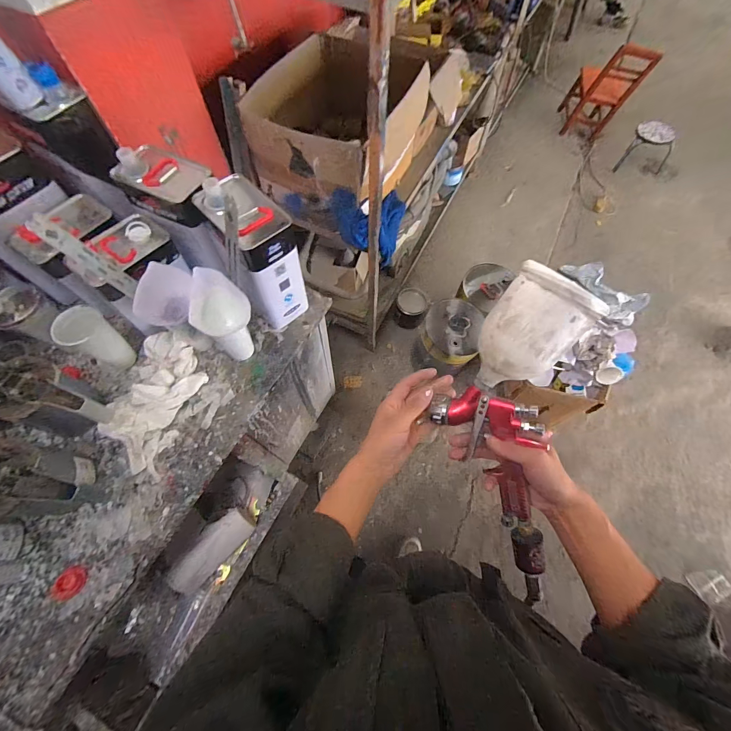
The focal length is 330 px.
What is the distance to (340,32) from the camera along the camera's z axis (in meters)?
1.014

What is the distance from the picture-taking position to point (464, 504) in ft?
4.631

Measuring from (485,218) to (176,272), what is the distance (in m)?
1.961

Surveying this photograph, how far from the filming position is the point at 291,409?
0.994 m

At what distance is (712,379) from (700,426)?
0.817ft

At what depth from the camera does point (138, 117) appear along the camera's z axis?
0.743 metres

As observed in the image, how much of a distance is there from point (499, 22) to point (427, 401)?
6.931ft

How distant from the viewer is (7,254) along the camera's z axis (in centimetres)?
65.3

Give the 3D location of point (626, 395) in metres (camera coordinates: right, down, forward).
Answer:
(1.249, 0.145, 1.586)

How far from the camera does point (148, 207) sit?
0.640 meters

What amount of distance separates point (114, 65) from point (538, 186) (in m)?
2.326

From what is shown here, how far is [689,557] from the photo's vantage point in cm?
135.9

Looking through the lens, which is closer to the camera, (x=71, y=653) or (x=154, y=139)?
(x=71, y=653)

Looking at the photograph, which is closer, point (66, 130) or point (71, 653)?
point (71, 653)

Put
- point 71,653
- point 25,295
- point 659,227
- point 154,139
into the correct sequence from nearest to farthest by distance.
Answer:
point 71,653
point 25,295
point 154,139
point 659,227

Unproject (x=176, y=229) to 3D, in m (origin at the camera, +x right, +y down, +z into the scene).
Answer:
(-0.380, -0.273, 0.668)

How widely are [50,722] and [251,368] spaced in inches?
25.32

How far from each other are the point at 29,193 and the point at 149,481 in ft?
1.948

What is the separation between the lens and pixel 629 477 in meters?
1.473

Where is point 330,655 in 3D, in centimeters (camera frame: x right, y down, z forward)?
(-3.5, 28.9, 33.0)

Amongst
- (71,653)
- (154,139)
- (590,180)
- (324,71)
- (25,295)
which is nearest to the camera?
(71,653)

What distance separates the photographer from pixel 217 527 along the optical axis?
759mm

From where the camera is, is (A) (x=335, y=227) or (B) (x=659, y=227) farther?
(B) (x=659, y=227)
